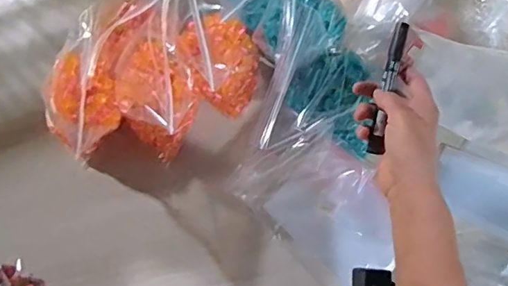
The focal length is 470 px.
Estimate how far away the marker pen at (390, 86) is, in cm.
47.6
